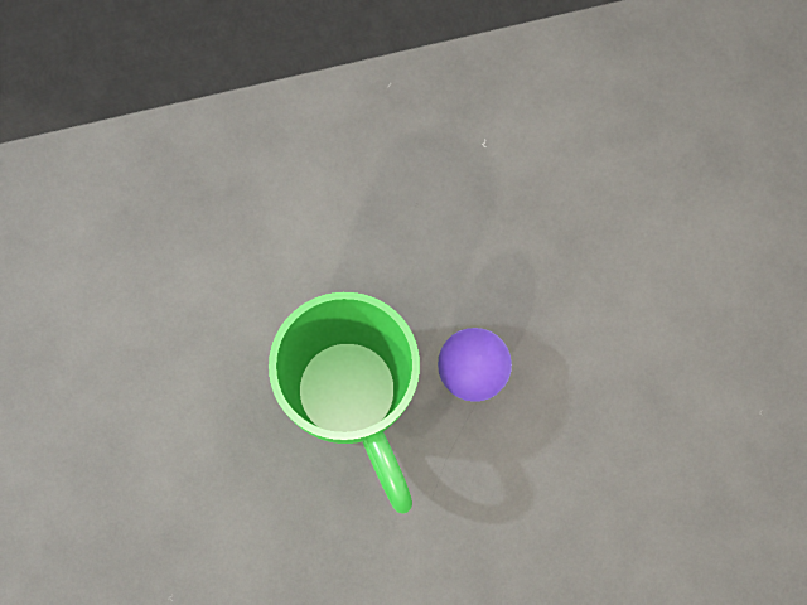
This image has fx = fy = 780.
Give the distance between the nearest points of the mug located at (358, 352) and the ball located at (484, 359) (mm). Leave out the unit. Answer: 20
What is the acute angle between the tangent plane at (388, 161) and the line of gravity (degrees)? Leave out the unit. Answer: 90
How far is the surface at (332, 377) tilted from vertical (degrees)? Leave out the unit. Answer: 90
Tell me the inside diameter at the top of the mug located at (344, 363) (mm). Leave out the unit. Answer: 68
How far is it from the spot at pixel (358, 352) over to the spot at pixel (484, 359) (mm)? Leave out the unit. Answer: 80
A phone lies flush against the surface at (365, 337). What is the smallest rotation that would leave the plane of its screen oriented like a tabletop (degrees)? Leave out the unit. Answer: 83
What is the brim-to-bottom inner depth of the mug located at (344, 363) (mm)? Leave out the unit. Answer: 72
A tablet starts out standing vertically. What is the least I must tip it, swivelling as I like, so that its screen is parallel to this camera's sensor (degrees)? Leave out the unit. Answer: 73
